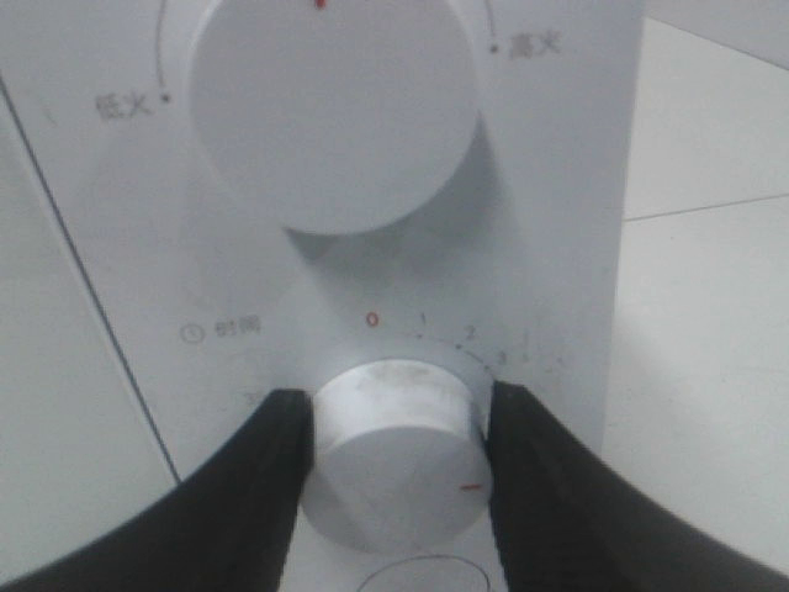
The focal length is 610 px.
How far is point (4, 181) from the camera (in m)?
0.097
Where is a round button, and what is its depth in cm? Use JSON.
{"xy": [335, 114], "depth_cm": 7.9}
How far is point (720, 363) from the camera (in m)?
0.289
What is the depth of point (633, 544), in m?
0.067
